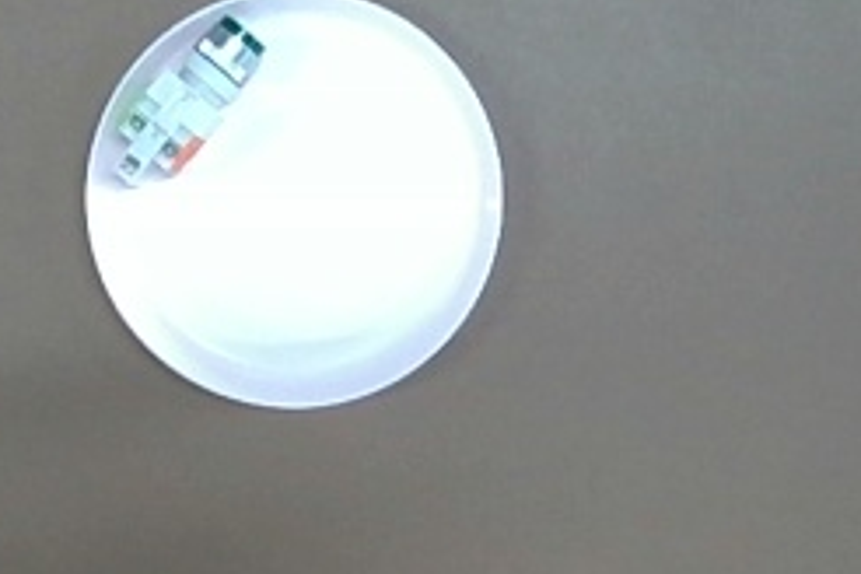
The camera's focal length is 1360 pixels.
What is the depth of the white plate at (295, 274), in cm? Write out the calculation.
Real span ≈ 18.5 cm
Opposite edges: (85, 199), (502, 199)
Span in pixels = 502 − 85 = 417 px
Distance from the camera = focal length × real span / span in pixels = 1360 × 18.5 / 417 = 60.3 cm
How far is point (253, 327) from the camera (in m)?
0.623
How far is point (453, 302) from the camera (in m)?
0.610
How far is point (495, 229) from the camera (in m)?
0.601
